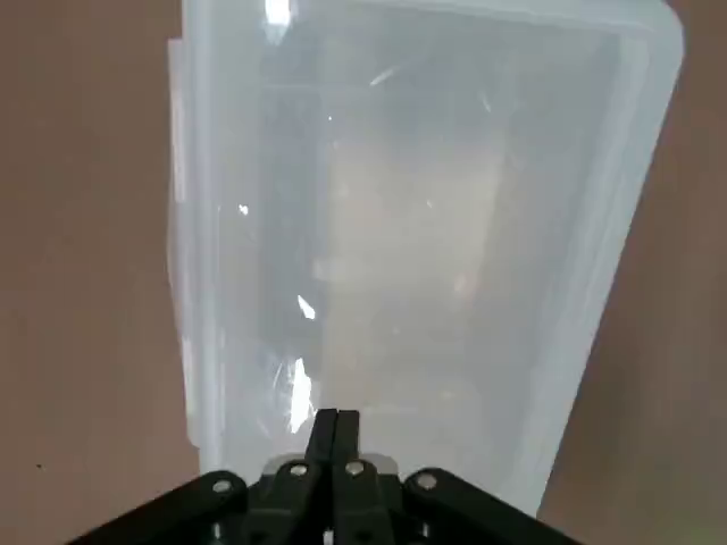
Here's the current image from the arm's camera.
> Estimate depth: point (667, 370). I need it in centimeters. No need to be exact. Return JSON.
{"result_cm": 31}
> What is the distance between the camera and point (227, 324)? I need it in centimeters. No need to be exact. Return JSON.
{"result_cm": 27}
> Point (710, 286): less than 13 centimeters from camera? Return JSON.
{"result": false}
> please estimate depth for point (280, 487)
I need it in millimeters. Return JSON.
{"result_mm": 101}
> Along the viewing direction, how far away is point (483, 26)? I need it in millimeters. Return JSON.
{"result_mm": 225}
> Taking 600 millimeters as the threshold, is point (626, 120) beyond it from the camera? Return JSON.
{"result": false}
